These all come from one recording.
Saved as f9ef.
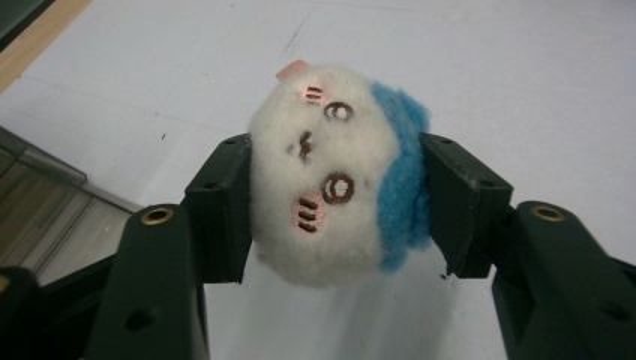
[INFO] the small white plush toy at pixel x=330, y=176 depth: 3.1 inches
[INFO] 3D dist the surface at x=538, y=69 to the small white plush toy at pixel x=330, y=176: 6.2 inches
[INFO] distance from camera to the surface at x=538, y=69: 6.7 inches
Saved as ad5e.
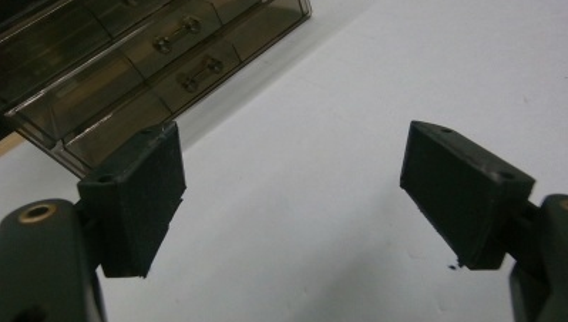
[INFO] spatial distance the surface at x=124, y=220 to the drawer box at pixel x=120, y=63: 6.7 inches
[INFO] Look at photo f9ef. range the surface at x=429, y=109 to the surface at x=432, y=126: 0.5 inches
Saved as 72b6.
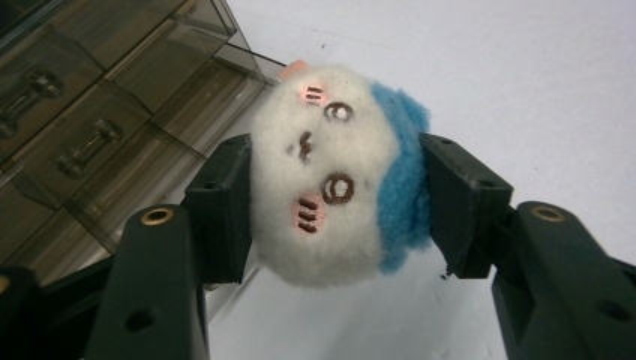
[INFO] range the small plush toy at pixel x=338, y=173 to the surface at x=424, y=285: 3.8 inches
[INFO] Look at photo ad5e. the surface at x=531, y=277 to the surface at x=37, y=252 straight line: 3.9 inches
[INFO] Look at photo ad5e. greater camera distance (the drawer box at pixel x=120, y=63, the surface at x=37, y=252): the drawer box at pixel x=120, y=63
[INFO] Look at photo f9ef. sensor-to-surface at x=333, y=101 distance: 3.4 inches
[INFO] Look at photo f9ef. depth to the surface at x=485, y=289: 5.1 inches
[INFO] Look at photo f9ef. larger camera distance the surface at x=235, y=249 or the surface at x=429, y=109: the surface at x=429, y=109
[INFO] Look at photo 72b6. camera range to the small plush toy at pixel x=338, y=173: 3.1 inches
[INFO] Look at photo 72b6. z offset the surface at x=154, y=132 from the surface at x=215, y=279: 5.1 inches
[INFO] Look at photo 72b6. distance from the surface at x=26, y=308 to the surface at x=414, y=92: 7.9 inches
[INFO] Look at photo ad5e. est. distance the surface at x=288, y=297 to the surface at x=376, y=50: 6.9 inches
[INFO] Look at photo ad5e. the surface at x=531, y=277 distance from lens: 2.6 inches
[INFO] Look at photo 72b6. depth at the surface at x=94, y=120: 6.7 inches
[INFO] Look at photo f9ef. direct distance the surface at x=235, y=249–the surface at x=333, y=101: 1.8 inches
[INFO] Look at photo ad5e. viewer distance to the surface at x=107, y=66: 7.9 inches
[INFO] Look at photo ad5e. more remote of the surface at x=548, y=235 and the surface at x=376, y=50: the surface at x=376, y=50
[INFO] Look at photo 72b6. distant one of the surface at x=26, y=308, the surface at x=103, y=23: the surface at x=103, y=23
